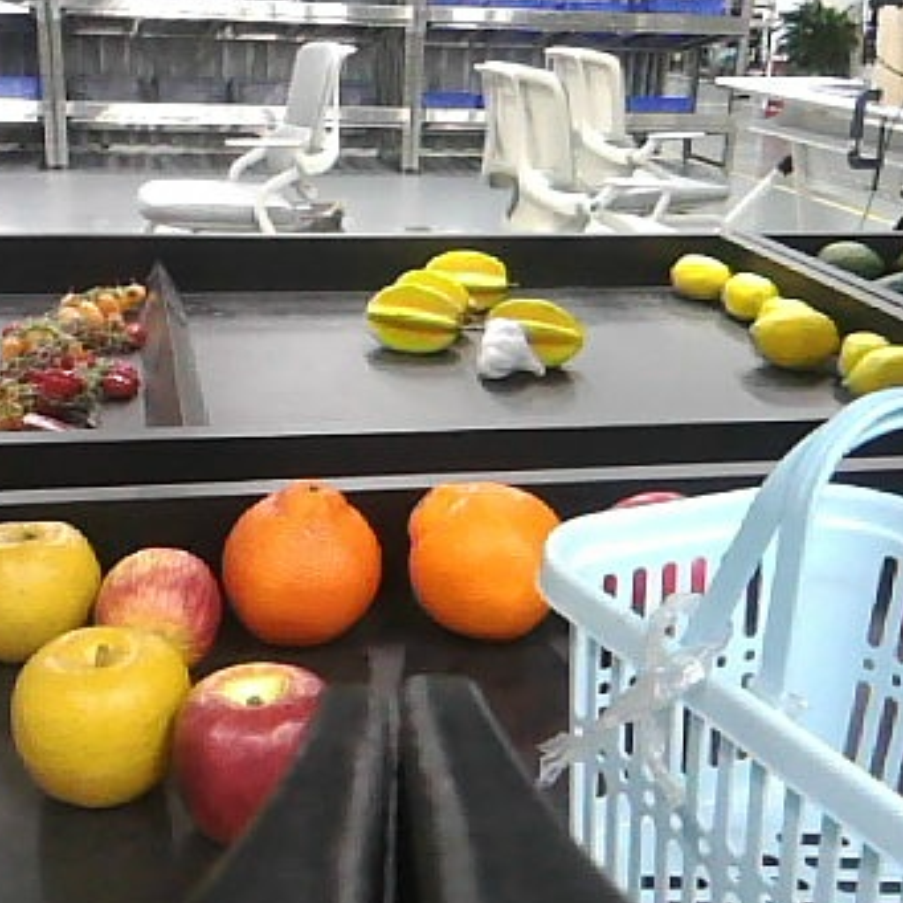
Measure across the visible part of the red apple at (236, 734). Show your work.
True span ≈ 7.7 cm
Opposite edges: (193, 820), (273, 662)
Apparent span = √((273 - 193)² + (820 - 662)²) = 177 px
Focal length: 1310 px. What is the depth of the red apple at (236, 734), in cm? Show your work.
Distance = focal length × true span / apparent span = 1310 × 7.7 / 177 = 57.0 cm
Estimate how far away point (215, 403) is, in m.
1.19
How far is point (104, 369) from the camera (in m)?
1.21
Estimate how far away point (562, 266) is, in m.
1.66
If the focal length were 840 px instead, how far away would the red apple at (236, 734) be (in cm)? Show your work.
Distance = focal length × true span / apparent span = 840 × 7.7 / 177 = 36.5 cm
